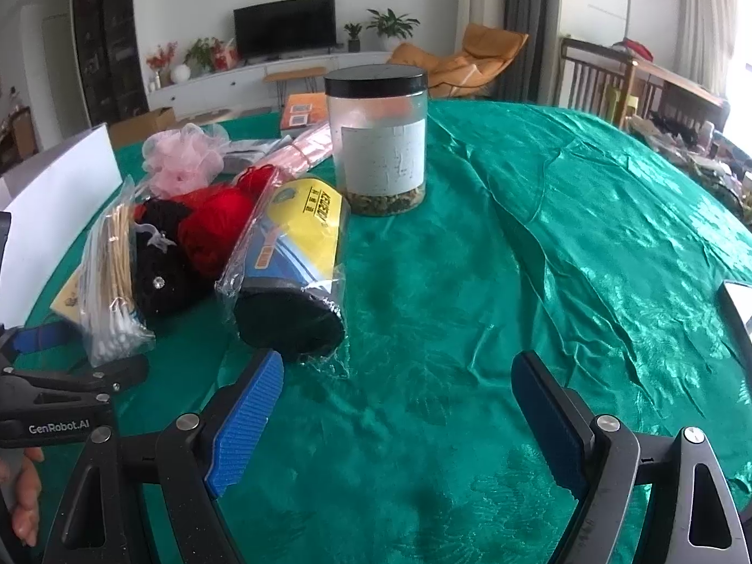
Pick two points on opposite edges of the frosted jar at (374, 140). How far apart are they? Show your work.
Physical span: about 7.4 cm
Opposite edges: (333, 143), (425, 137)
Span in pixels = sqrt((425 - 333)^2 + (143 - 137)^2) = 92 px
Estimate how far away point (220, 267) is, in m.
0.191
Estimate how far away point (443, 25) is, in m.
2.365
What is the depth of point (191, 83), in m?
2.202
